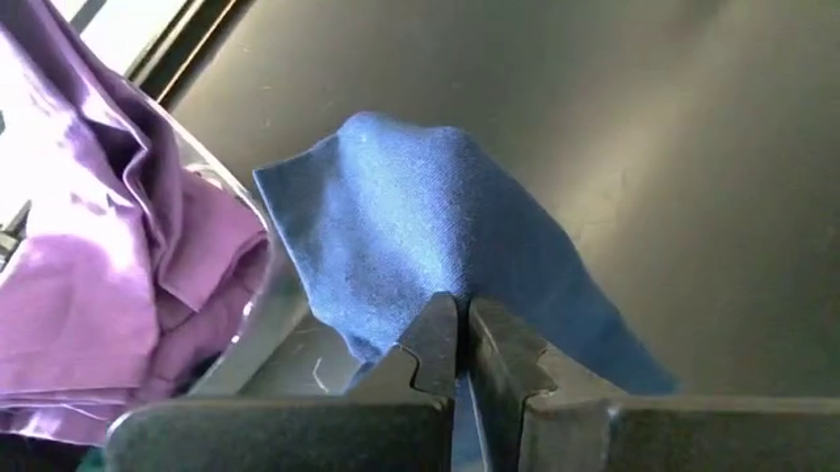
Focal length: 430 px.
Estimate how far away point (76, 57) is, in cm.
19.3
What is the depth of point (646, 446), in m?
0.04
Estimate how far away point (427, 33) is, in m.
0.32
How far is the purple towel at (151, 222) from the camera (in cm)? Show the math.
Real size ≈ 12.8 cm
Edge pixels: (28, 222), (259, 222)
Apparent size = 259 − 28 = 231 px
Depth = focal length × real size ÷ apparent size = 430 × 12.8 ÷ 231 = 23.8 cm
